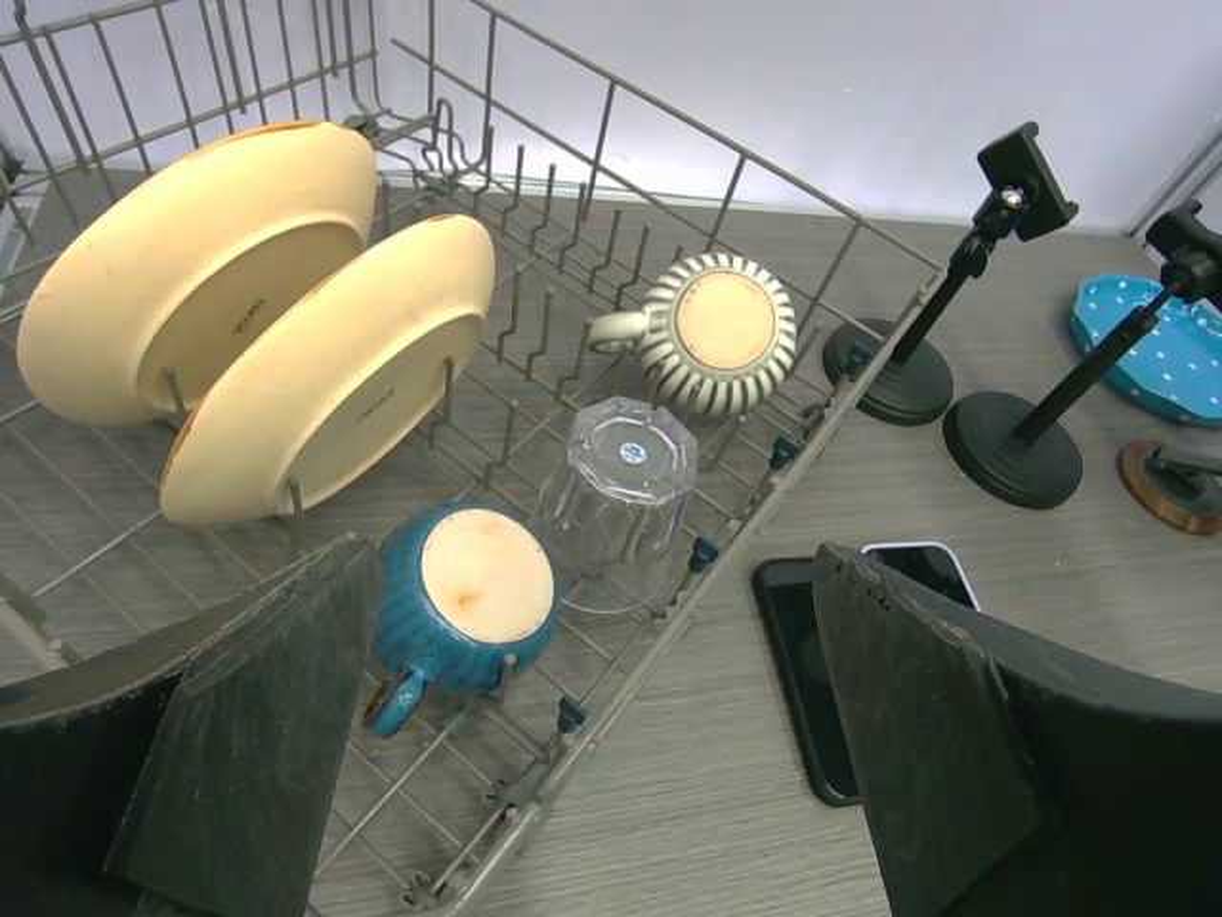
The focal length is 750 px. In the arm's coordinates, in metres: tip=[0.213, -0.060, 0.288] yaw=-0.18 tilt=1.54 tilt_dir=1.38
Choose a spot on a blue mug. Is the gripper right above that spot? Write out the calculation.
Blue mug: pixel (468, 577)
Going straight down, the gripper lands at: (497, 833)
Error right in the picture ≈ -0.026 m
Error up in the picture ≈ 0.078 m
Picture right, in the arm's axes = (cos(yaw), sin(yaw)) = (cos(-0.18), sin(-0.18)) = (0.984, -0.179)
Picture up, in the arm's axes = (-sin(yaw), cos(yaw)) = (0.179, 0.984)
Move = error right · picture right + error up · picture up = -0.026 · (0.984, -0.179) + 0.078 · (0.179, 0.984) = (-0.012, 0.081) m
Goal = tip + move = (0.213, -0.060) + (-0.012, 0.081) = (0.201, 0.021) m
Distance to move = √((-0.012)² + 0.081²) = 0.082 m
Lined up (within 0.02 m)? 0.082 ≥ 0.02, so no
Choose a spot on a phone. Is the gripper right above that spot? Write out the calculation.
Phone: pixel (783, 583)
Going straight down, the gripper lands at: (497, 833)
Error right in the picture ≈ 0.168 m
Error up in the picture ≈ 0.153 m
Picture right, in the arm's axes = (cos(yaw), sin(yaw)) = (cos(-0.18), sin(-0.18)) = (0.984, -0.179)
Picture up, in the arm's axes = (-sin(yaw), cos(yaw)) = (0.179, 0.984)
Move = error right · picture right + error up · picture up = 0.168 · (0.984, -0.179) + 0.153 · (0.179, 0.984) = (0.193, 0.120) m
Goal = tip + move = (0.213, -0.060) + (0.193, 0.120) = (0.406, 0.060) m
Distance to move = √(0.193² + 0.120²) = 0.227 m
Lined up (within 0.02 m)? 0.227 ≥ 0.02, so no
